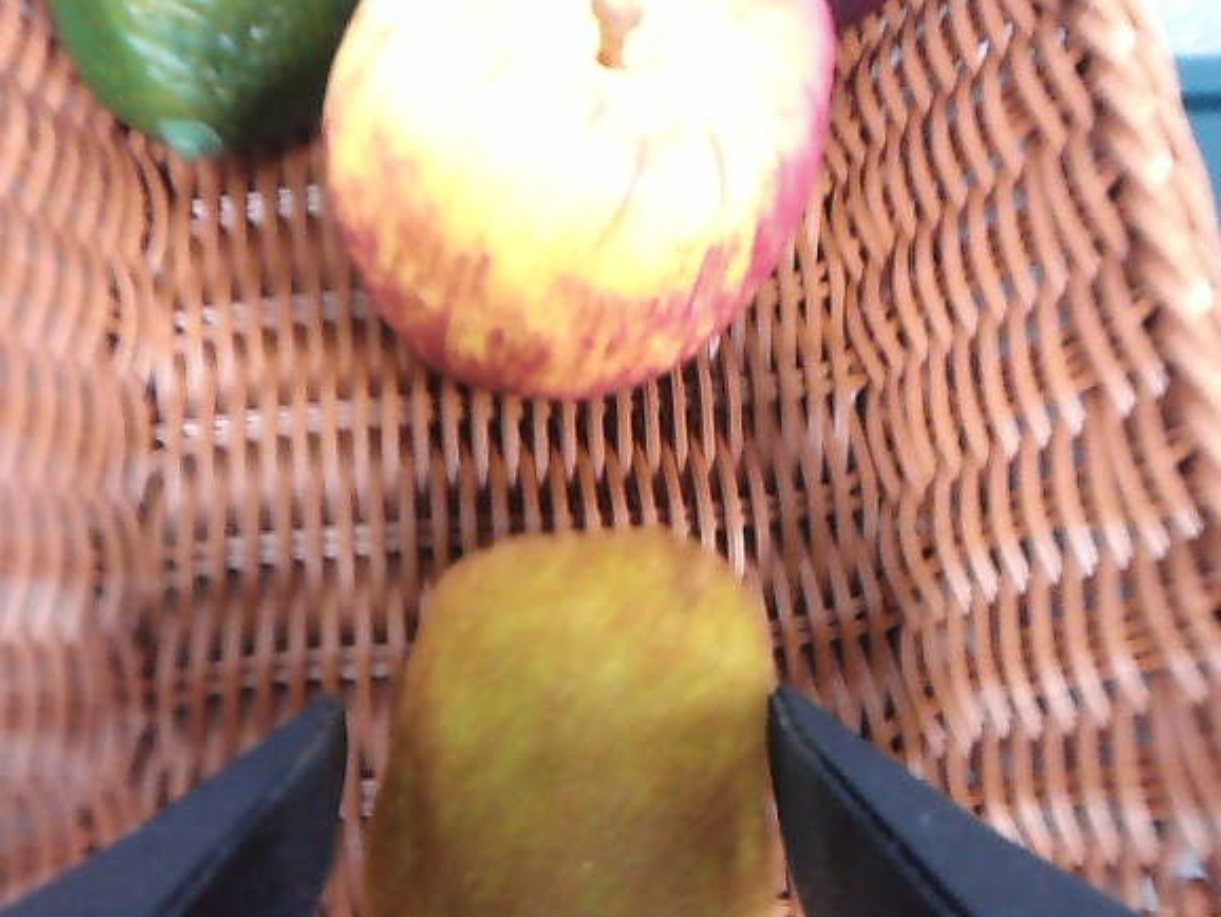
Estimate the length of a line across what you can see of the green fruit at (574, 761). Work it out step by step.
Real size ≈ 4.7 cm
Opposite edges: (389, 761), (765, 761)
Size in the image = 765 − 389 = 376 px
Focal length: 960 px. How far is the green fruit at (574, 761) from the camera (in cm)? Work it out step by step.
Depth = focal length × real size ÷ size in the image = 960 × 4.7 ÷ 376 = 12.0 cm
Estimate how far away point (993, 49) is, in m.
0.162
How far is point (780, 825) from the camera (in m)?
0.119
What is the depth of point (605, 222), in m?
0.121
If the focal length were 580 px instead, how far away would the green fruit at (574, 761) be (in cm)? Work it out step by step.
Depth = focal length × real size ÷ size in the image = 580 × 4.7 ÷ 376 = 7.2 cm
